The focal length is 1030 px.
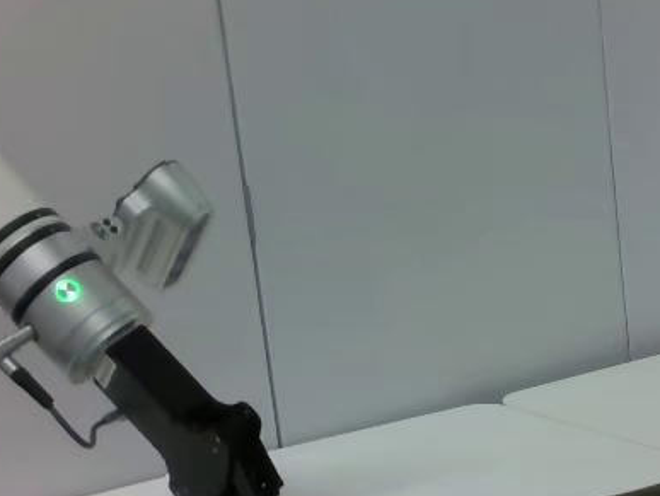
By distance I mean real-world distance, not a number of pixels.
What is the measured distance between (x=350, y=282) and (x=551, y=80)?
0.282m

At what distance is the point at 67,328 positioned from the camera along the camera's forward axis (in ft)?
1.933

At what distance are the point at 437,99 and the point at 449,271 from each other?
6.28 inches

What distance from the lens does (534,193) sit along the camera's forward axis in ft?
3.253

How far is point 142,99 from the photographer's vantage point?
830 mm

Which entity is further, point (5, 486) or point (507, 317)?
point (507, 317)

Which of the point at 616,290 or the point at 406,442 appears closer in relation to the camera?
the point at 406,442

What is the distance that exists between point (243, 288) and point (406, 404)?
19.6cm

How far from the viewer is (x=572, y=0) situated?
0.988 meters

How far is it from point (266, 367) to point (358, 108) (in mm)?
240

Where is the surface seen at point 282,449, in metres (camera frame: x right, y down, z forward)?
(-0.041, 0.174, 0.893)

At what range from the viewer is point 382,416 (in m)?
0.938

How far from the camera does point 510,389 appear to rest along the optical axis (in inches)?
39.23

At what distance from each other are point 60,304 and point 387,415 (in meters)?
0.423

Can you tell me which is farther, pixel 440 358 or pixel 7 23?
pixel 440 358

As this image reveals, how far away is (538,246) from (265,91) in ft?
1.033

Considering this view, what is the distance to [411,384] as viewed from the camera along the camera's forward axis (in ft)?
3.120

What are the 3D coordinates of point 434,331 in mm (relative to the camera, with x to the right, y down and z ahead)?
(97, 78, 957)

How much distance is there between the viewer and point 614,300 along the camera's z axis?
1.044 meters

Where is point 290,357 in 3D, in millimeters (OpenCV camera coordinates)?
(-34, 95, 898)

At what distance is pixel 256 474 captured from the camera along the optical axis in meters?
0.620
